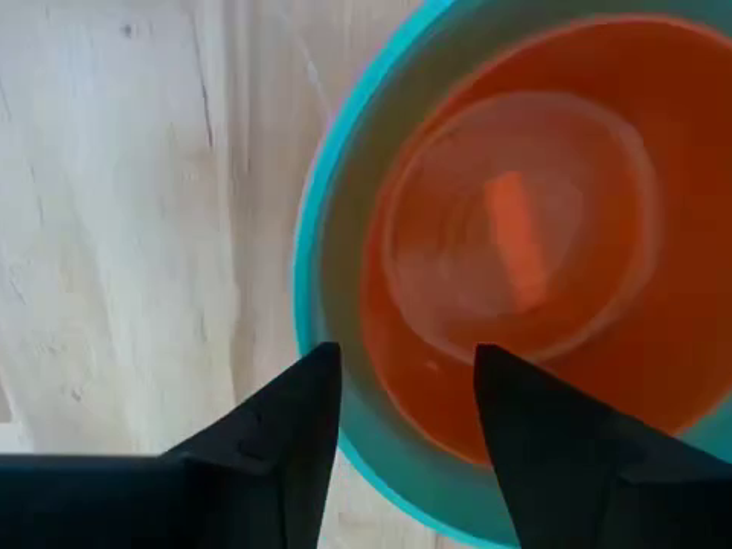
How far would I have to move to get from the teal bowl located at [321, 229] to the small red bowl located at [580, 229] in a straight line in centimeters? 10.5
How far would I have to move to get from pixel [221, 436] to pixel [507, 485] in a straight line in centimeters? 5.0
How far would I have to move to get from pixel [656, 191] to pixel [128, 380] in a straight line in centimeters? 20.3
How far would I have to move to get from pixel [456, 217] to pixel [83, 92] in a straight line in centimeters? 12.6
Note to self: check how much farther the small red bowl located at [580, 229] is from the camera than the teal bowl located at [321, 229]. (in centimeters) 6.3
For this image, is pixel [456, 217] less than 30 centimetres away from the camera? yep
